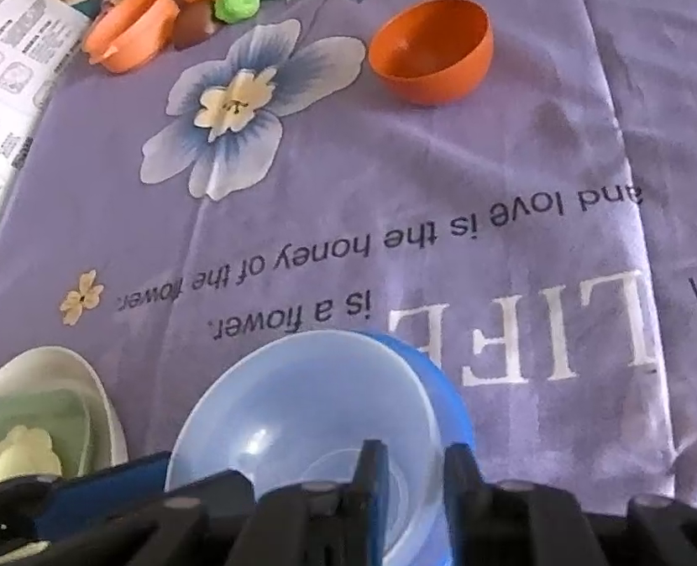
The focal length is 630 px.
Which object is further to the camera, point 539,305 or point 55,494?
point 539,305

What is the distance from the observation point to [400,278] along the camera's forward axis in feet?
0.896

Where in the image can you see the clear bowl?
[298,416]

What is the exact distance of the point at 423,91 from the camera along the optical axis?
1.001 ft

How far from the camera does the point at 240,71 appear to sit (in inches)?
16.97

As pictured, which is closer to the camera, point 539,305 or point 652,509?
point 652,509

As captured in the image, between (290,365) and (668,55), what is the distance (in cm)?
24.6

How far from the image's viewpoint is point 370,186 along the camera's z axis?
31.2 centimetres

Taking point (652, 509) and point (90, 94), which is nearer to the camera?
point (652, 509)

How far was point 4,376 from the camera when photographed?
0.345 m

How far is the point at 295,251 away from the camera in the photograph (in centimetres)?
30.9

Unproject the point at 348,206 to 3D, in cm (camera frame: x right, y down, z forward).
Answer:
(0.0, -3.8, 31.0)

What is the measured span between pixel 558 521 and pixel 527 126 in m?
0.243

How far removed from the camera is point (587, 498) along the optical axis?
19.1 centimetres

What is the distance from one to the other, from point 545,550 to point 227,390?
13.1 cm

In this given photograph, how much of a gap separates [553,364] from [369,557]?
14.6 cm

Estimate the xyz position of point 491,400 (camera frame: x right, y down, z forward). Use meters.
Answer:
(0.053, 0.044, 0.225)

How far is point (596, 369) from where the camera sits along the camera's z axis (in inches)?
8.40
